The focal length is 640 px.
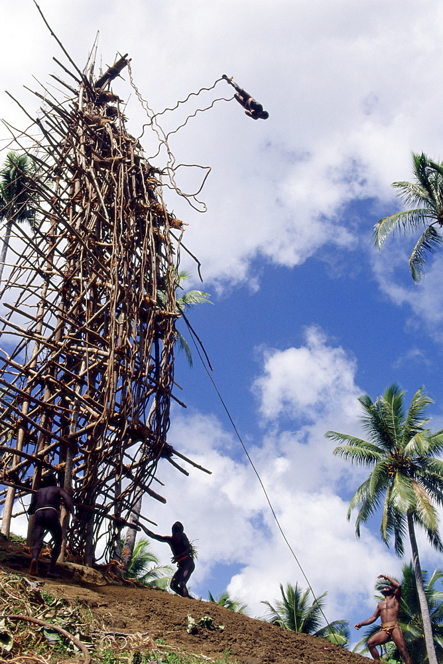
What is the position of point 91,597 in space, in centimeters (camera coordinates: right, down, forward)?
(-142, 290, 702)

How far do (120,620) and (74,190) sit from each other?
7186 mm

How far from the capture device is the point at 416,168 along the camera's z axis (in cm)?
2002

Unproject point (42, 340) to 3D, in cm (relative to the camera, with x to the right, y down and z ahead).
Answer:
(-250, 12, 898)

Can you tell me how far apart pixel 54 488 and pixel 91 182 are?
5072 mm

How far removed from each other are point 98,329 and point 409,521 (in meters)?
13.5

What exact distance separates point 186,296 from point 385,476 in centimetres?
908

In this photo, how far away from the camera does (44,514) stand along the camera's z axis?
7.63 m

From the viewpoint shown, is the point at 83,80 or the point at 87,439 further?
the point at 83,80

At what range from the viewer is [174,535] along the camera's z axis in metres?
9.65

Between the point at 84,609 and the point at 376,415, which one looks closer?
the point at 84,609

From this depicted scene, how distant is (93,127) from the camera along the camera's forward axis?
11.4m

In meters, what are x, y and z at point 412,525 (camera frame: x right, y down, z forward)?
(5.71, 5.79, 19.30)

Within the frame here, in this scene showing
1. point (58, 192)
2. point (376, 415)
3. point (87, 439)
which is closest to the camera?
point (87, 439)

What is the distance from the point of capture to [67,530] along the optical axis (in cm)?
865

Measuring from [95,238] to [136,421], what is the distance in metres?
3.19

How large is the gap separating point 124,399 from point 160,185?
4.37m

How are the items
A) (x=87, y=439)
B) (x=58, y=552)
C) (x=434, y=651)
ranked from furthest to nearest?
(x=434, y=651)
(x=87, y=439)
(x=58, y=552)

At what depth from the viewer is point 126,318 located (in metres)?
9.55

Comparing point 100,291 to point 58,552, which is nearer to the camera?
point 58,552

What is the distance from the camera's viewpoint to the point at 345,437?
22156 mm

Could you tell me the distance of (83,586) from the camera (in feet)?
24.9

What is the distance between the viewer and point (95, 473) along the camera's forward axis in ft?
29.2
